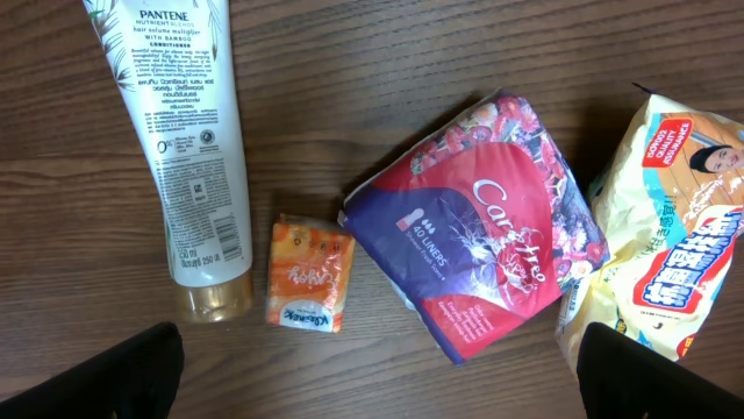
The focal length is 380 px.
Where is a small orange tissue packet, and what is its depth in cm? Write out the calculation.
Pixel: (309, 278)
Edges: (301, 329), (316, 220)
Size in the image = √((316 − 301)² + (329 − 220)²) = 110 px
True size ≈ 7.6 cm
Distance = focal length × true size / size in the image = 380 × 7.6 / 110 = 26.3 cm
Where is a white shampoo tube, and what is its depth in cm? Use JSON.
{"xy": [186, 151], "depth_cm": 20.5}
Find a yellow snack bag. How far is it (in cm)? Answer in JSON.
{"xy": [669, 233], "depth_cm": 21.7}
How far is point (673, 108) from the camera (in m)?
0.192
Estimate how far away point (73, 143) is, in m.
0.234
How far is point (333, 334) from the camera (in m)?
0.294
